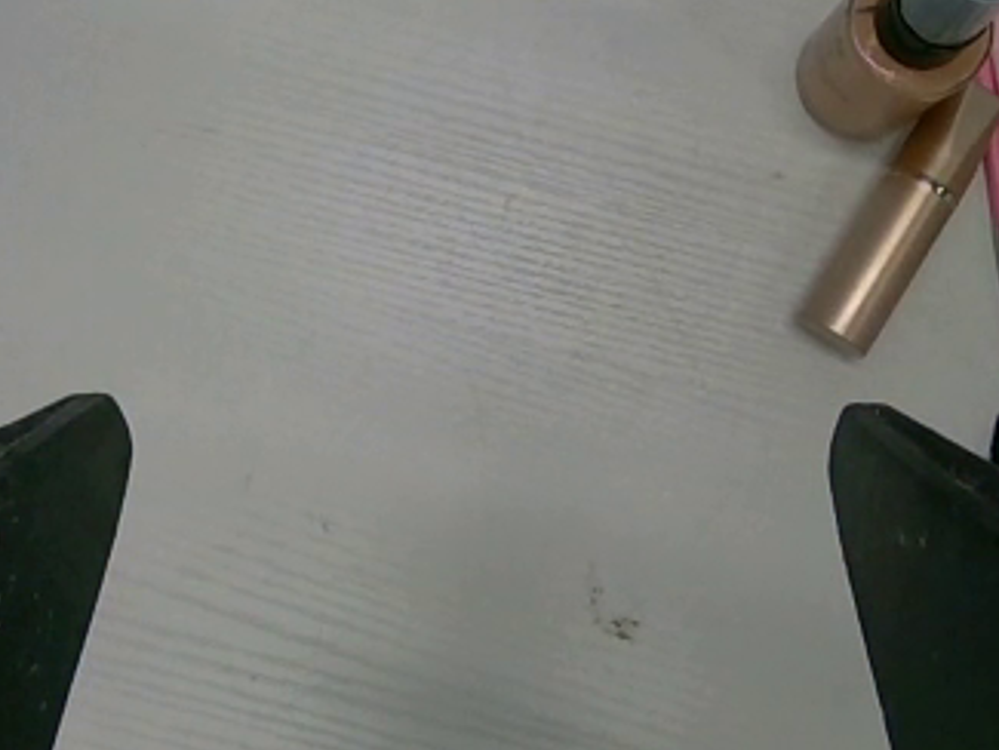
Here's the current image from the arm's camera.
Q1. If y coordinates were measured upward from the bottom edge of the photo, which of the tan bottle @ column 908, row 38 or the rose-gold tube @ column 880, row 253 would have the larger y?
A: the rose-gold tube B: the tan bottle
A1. B: the tan bottle

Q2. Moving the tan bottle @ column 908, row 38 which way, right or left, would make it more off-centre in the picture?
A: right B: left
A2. A: right

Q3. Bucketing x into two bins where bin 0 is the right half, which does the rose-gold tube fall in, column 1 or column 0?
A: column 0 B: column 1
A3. A: column 0

